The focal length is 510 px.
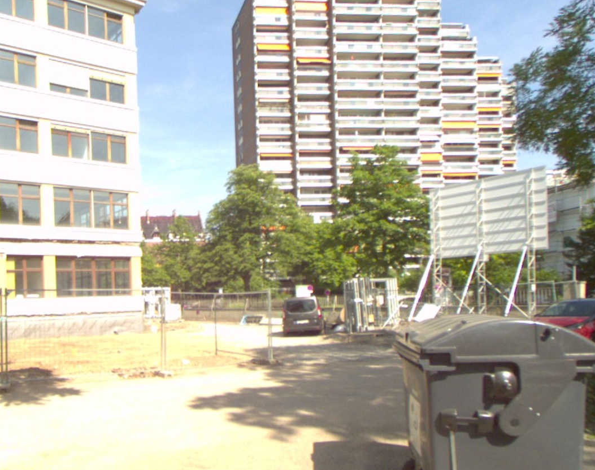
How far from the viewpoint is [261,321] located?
3655 centimetres

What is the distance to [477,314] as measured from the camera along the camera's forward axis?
89.5 ft

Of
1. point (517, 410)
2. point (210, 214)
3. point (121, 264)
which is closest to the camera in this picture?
point (517, 410)

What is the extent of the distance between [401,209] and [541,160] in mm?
25390

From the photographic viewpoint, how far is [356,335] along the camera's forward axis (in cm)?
2145

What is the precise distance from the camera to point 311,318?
76.3 ft

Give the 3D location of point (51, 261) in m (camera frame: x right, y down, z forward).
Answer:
(-14.25, 1.30, 27.61)

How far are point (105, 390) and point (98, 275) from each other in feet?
92.2

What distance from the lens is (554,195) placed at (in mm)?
61860

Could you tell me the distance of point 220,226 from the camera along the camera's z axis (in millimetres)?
43058

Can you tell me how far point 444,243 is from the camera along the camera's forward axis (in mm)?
28322

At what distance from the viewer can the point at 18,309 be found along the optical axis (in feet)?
84.7

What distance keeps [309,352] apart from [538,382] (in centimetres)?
1467

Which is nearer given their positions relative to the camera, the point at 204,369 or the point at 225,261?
the point at 204,369

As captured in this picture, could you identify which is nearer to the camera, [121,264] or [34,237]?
[34,237]

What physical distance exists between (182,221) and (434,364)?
165 ft

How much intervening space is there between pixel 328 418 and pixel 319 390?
2589mm

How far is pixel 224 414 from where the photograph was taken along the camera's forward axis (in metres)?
7.69

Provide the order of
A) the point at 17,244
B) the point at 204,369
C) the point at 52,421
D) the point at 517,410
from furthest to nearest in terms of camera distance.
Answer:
the point at 17,244, the point at 204,369, the point at 52,421, the point at 517,410

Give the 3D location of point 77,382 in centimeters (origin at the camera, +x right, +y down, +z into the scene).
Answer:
(-484, 321, 1040)

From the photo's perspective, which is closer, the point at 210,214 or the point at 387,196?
the point at 387,196

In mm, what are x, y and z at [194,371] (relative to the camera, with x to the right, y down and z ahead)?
(-2555, 3372, 12368)

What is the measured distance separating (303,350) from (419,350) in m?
14.5
